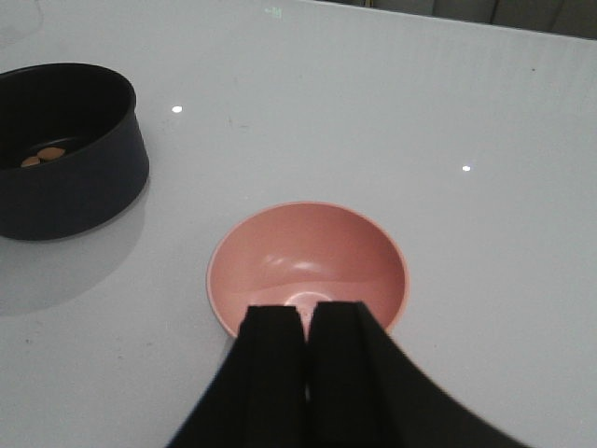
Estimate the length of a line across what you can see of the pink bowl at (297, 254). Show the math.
True size ≈ 14.9 cm
Edge pixels: (208, 270), (405, 263)
Size in pixels = √((405 − 208)² + (270 − 263)²) = 197 px
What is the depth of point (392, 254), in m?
0.356
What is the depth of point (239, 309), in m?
0.357
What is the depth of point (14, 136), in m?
0.485
